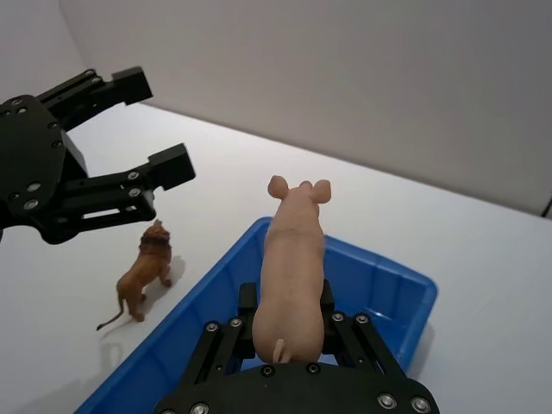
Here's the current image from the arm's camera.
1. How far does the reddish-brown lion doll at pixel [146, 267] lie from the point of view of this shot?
Roughly 35.2 centimeters.
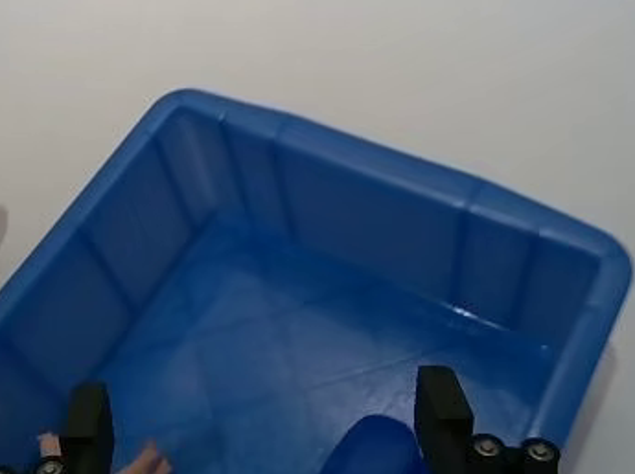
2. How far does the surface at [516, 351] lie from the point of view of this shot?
Roughly 28.8 centimeters.
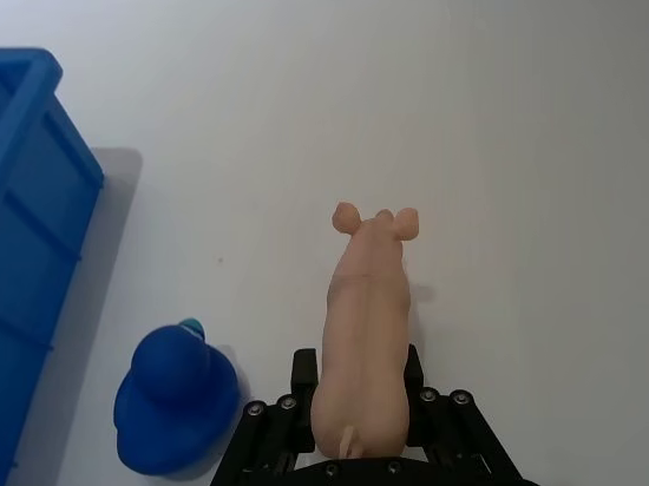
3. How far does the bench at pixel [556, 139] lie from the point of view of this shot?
Roughly 26.8 centimeters.
